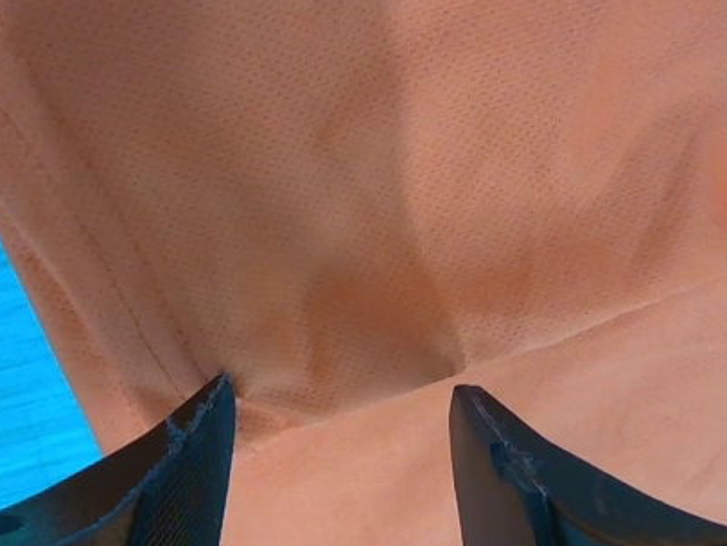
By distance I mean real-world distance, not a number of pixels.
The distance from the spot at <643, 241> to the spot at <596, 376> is 0.042 m.
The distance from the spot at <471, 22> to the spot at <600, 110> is 0.034 m.
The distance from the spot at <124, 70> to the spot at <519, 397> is 0.122 m.
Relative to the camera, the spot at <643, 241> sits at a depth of 0.160 m.
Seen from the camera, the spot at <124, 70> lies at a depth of 0.121 m.
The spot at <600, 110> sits 0.145 m from the camera.
